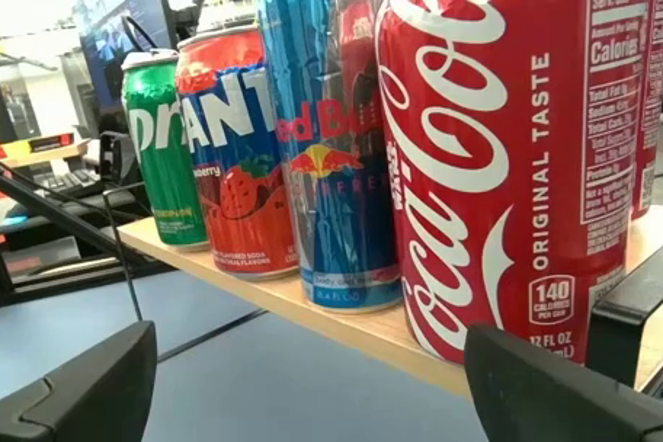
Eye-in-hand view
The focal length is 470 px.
**How far is the red can at (x=509, y=73) in front of your fingers, counting only the gripper's forward direction (inches)? Roughly is fine. Digits only.**
2

**Estimate the left/right move needed to align the gripper with the red can at (x=509, y=73). Report lengths in inches. Roughly is fine.**
2 to the right

**the green can at (x=151, y=99) less than 5 inches from the end effector fingertips
Answer yes or no.**
no

**How far up or down in the gripper frame must the TCP shift to be aligned with the red can at (x=509, y=73) (inches)? Roughly is fine.**
2 up

